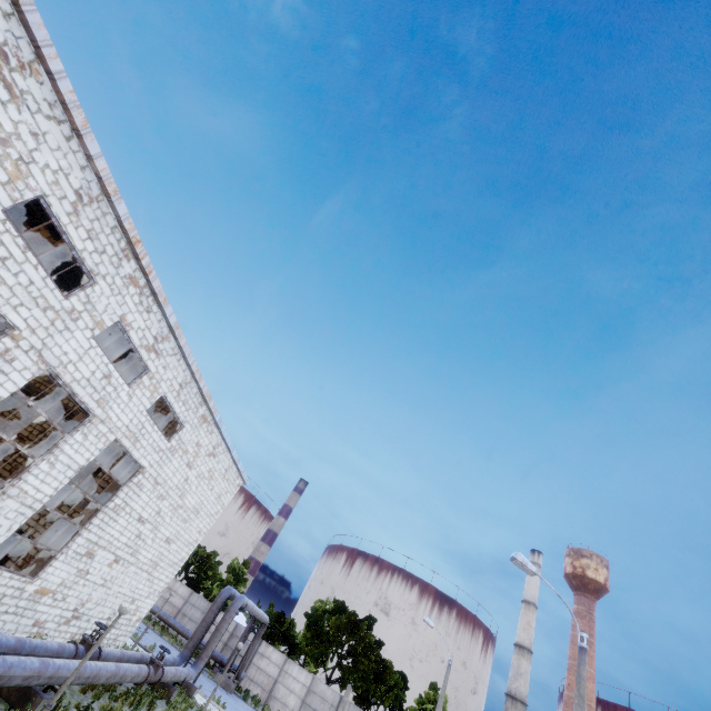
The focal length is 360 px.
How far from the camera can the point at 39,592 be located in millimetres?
13930

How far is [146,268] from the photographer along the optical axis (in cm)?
1273

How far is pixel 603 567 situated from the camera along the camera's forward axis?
2643 inches

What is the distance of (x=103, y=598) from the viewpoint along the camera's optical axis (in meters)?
17.4

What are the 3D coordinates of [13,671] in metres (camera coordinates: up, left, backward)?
(-7.79, 8.42, -8.76)

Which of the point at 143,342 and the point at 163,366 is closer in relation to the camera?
the point at 143,342

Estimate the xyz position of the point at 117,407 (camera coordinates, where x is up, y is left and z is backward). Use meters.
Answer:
(-2.05, 9.45, -14.09)

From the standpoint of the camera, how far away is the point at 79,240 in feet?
35.1

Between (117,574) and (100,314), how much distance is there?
45.5ft

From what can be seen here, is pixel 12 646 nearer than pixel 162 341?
Yes

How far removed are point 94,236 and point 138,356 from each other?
4951 mm

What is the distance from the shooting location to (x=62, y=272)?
16.4 metres

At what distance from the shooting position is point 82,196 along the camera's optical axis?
1035cm

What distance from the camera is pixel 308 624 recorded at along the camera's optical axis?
3550 cm

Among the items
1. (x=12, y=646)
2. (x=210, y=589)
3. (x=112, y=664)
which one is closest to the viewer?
(x=12, y=646)

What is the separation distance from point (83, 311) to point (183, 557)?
18.5 meters

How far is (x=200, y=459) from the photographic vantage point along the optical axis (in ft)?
67.7

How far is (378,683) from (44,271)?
43322mm

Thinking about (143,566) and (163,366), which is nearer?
(163,366)

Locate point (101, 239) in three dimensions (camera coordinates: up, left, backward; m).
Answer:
(3.68, 8.04, -11.27)

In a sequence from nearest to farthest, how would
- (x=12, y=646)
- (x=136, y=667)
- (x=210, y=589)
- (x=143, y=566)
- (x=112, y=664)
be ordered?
(x=12, y=646)
(x=112, y=664)
(x=136, y=667)
(x=143, y=566)
(x=210, y=589)

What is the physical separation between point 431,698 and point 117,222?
155 feet

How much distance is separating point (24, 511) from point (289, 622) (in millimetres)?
33853
